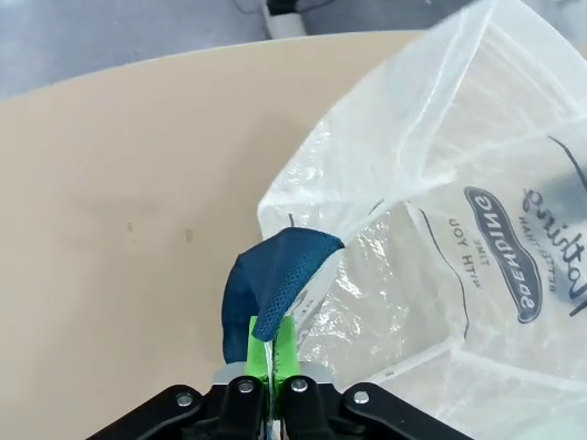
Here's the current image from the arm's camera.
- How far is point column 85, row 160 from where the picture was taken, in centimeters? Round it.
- 37 cm
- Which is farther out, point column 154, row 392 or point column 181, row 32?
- point column 181, row 32
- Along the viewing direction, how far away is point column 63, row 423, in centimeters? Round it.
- 35 cm
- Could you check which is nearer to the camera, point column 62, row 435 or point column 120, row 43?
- point column 62, row 435
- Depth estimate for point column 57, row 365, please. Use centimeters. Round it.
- 35 cm
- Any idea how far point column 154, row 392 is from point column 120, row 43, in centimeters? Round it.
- 129 cm
